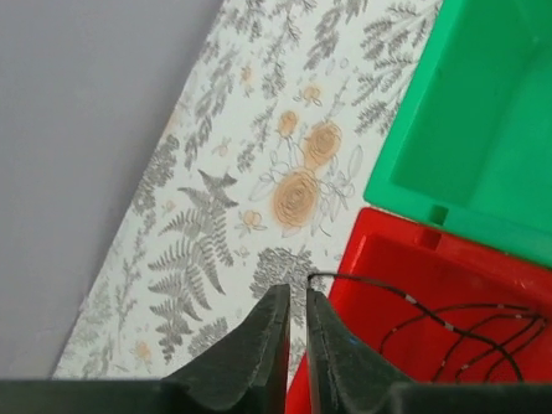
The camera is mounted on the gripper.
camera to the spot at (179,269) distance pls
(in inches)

15.7 in

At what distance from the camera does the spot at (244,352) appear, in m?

0.090 m

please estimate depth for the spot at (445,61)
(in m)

0.192 m

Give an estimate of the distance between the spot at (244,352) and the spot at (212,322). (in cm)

27.8 cm

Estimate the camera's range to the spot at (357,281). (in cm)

19.7 cm

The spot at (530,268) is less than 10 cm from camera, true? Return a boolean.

False

